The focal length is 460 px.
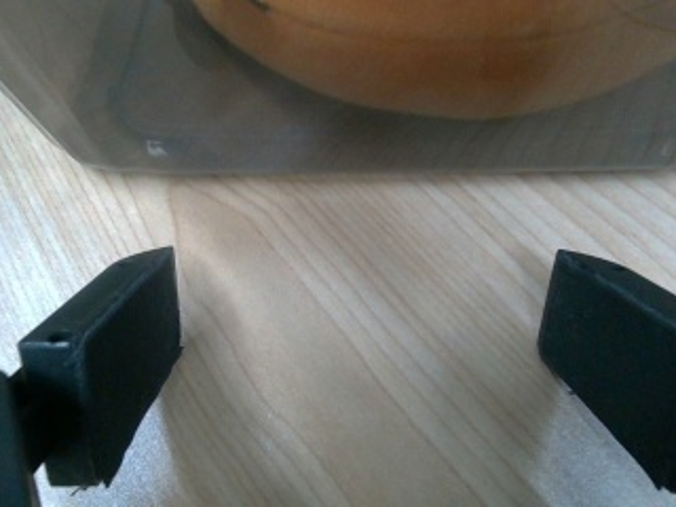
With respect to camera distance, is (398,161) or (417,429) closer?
(417,429)

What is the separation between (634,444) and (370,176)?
0.082 meters

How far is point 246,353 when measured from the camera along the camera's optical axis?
0.101 m

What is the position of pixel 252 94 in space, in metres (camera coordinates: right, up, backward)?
(-0.018, 0.034, -0.097)

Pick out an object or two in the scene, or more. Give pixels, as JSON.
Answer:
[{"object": "bin wall", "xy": [372, 127]}]

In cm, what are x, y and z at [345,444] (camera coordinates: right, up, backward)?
(0.1, -3.9, -9.3)

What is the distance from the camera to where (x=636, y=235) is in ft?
0.391

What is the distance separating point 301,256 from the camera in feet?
0.368

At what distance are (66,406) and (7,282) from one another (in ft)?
0.210

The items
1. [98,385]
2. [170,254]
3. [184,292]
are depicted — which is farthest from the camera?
[184,292]

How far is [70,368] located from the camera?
0.193ft

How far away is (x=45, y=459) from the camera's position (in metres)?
0.061

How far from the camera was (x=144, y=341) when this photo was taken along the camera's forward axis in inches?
2.96

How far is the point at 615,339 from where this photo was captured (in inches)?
2.82

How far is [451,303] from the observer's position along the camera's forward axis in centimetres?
10.8

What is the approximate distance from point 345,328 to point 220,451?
1.44 inches

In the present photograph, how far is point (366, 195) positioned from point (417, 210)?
1.4 cm

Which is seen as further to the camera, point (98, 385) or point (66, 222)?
point (66, 222)
